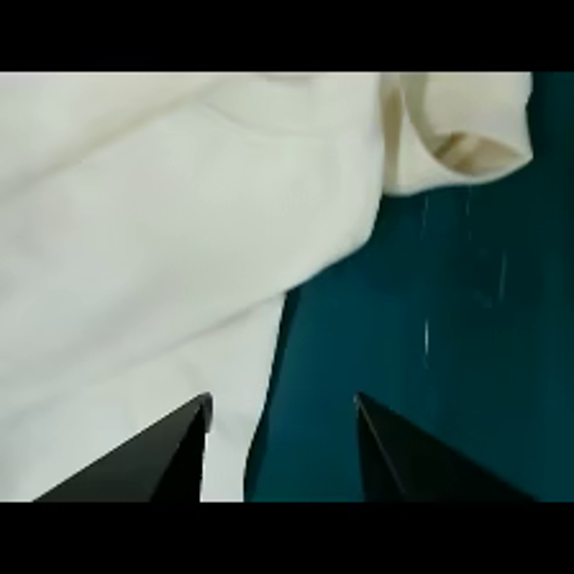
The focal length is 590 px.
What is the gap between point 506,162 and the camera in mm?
247

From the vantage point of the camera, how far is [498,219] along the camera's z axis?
258 mm

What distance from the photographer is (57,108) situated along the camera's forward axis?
0.300m

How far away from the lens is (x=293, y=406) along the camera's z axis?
0.301 metres

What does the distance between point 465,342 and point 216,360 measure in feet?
0.401

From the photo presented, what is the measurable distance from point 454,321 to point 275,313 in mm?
85

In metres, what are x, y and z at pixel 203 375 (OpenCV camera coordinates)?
(-0.024, 0.030, 0.310)

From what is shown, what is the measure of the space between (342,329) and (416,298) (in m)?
0.038

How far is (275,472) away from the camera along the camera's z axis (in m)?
0.312

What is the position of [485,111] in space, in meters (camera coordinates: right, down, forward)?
(0.098, -0.086, 0.245)

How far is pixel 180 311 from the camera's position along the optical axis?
0.306 m

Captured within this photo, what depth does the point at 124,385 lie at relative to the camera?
1.058 feet

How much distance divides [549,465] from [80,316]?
0.246 m

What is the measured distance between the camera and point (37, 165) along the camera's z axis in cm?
30.9

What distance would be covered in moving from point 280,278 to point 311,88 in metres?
0.088

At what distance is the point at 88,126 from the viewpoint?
0.976 ft

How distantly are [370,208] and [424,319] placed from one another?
5.8cm

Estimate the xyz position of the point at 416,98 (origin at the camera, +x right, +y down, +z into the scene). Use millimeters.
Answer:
(72, -95, 252)
